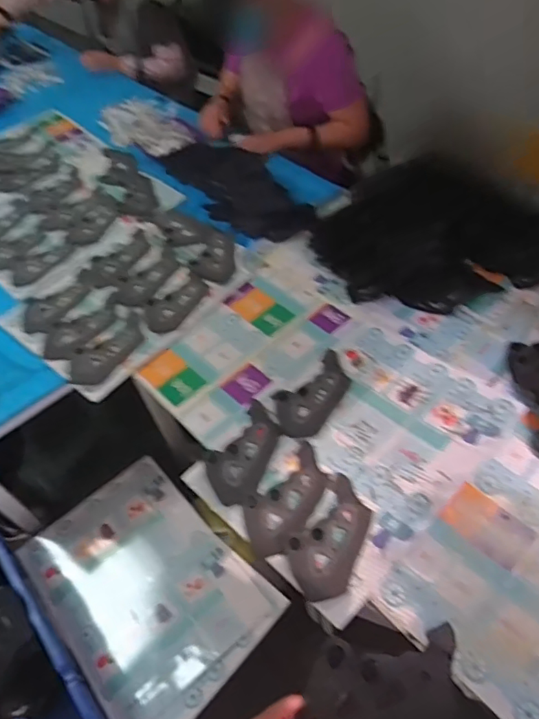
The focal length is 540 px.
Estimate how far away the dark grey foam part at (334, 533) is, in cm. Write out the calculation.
Edge pixels: (362, 502), (300, 590)
Physical span ≈ 18.1 cm
Apparent span = √((362 - 300)² + (590 - 502)²) = 108 px
Depth = focal length × physical span / apparent span = 540 × 18.1 / 108 = 90.5 cm
